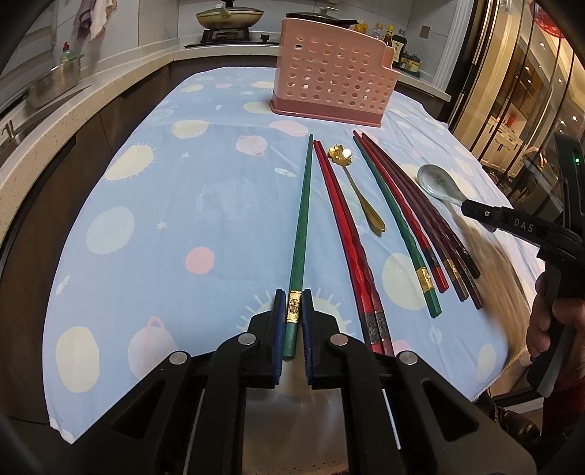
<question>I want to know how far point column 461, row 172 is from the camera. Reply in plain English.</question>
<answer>The distance between the lens and point column 461, row 172 is 30.0 centimetres.</answer>
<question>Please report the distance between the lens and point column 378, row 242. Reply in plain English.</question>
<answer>The camera sees point column 378, row 242 at a depth of 16.8 centimetres.</answer>
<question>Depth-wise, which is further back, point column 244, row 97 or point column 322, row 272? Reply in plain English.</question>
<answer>As for point column 244, row 97 and point column 322, row 272, the farther away is point column 244, row 97.</answer>
